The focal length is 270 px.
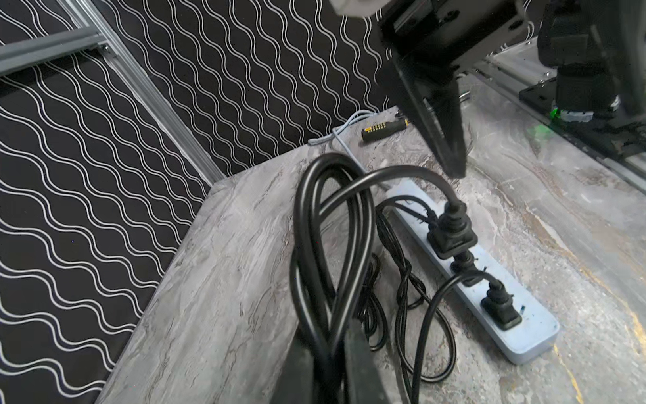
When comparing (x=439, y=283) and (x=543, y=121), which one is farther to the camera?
(x=543, y=121)

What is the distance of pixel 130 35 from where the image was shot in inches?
24.06

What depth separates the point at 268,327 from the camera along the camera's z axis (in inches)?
13.93

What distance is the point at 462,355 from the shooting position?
0.794ft

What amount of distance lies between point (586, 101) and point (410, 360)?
0.373 meters

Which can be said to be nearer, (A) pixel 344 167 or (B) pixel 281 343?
(A) pixel 344 167

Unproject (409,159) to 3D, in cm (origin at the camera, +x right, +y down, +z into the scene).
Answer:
(15.1, -7.0, 45.6)

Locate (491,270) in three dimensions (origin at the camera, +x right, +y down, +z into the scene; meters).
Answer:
(0.160, 0.059, 0.250)

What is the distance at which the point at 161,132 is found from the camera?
2.284 feet

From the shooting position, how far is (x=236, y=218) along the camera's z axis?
579 mm

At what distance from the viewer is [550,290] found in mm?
242

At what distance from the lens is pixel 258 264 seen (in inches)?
17.57

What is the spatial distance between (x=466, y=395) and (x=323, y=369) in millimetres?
213

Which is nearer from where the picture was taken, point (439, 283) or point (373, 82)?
point (439, 283)

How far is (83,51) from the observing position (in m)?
0.570

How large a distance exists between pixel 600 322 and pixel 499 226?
11.3 cm

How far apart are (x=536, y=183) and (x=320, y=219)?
34.4 centimetres
